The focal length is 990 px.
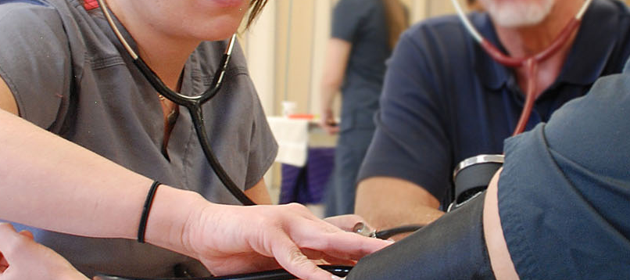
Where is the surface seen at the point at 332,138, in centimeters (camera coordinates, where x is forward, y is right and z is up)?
(401, 7, 1)

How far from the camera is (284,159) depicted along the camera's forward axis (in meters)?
3.73

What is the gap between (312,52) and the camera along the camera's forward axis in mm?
5373

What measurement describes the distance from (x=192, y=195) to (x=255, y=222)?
7cm

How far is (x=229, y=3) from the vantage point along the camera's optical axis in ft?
3.53

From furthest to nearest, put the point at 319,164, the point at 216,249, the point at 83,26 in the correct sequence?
1. the point at 319,164
2. the point at 83,26
3. the point at 216,249

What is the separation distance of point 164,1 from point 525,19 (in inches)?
28.9

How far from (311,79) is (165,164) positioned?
14.2 feet

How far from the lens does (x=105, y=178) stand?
841mm

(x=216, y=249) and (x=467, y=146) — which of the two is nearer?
(x=216, y=249)

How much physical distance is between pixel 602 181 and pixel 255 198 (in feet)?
2.41

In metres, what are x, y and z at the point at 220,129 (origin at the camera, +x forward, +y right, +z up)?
(1.20, -0.11, 0.01)

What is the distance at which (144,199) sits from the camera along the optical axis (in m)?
0.83

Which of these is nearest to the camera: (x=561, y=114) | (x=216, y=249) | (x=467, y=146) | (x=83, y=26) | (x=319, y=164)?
(x=561, y=114)

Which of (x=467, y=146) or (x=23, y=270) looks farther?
(x=467, y=146)

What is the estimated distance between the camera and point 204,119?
1177mm

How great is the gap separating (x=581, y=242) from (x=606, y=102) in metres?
0.09

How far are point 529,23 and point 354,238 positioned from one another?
855 millimetres

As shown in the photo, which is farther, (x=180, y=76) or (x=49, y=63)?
(x=180, y=76)

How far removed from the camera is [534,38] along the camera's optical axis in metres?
1.61

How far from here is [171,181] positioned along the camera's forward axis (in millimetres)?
1088

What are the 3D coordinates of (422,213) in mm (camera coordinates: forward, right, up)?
(1511, 163, -112)

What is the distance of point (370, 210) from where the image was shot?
1.61 meters
